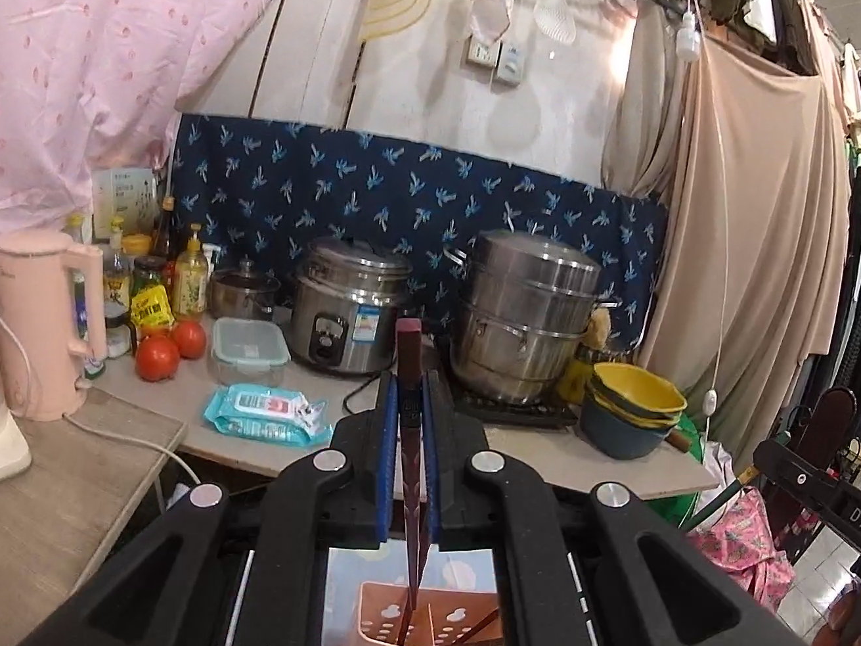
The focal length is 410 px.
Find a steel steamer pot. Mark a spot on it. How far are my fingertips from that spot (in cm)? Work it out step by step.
Where the fingertips would meet: at (408, 381), depth ≈ 13.1 cm
Steel steamer pot: at (530, 310), depth ≈ 71.8 cm
Ahead = object depth - fingertip depth = 71.8 - 13.1 = 58.7 cm
Right of the fingertips ≈ 22.2 cm
Down from the fingertips ≈ 2.8 cm
Straight-line distance = sqrt(ahead^2 + right^2 + down^2) = sqrt(58.7^2 + 22.2^2 + 2.8^2) = 62.8 cm
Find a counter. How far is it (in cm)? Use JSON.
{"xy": [573, 461], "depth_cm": 67.6}
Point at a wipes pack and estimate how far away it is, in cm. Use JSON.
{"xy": [267, 412], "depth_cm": 56.8}
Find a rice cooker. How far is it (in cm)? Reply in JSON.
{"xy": [353, 303], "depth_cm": 77.5}
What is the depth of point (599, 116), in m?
1.127
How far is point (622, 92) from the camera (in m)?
1.071
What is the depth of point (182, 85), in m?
0.831
